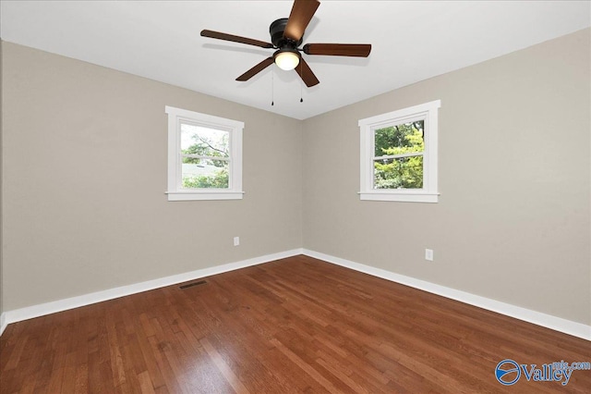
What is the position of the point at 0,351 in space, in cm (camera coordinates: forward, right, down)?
(183, -222, 116)

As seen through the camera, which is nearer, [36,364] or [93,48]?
[36,364]

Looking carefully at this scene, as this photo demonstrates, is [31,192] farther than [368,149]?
No

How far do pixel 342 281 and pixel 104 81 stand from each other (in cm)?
374

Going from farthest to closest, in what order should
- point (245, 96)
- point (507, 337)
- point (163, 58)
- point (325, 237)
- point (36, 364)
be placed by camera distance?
1. point (325, 237)
2. point (245, 96)
3. point (163, 58)
4. point (507, 337)
5. point (36, 364)

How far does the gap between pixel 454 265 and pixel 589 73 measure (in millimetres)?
2078

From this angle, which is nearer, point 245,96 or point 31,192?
point 31,192

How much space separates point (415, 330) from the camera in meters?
2.13

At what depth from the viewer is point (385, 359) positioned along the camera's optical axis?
177cm

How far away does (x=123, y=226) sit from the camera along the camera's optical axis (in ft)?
9.37

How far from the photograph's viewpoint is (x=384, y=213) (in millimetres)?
3459

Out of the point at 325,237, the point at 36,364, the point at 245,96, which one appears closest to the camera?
the point at 36,364

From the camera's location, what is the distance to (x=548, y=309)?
2227 millimetres

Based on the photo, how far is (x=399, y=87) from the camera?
326 centimetres

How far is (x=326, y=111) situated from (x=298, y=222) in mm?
2102

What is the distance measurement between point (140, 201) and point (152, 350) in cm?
178

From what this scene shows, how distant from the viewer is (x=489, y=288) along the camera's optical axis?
2557mm

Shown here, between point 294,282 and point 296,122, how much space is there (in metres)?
2.96

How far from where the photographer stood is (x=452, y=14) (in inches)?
76.1

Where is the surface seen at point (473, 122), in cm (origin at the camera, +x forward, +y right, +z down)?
(266, 194, -81)

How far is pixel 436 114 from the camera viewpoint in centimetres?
293

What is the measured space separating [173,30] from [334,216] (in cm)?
323

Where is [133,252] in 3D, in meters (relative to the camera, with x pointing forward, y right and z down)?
(2.92, -1.95, 0.67)
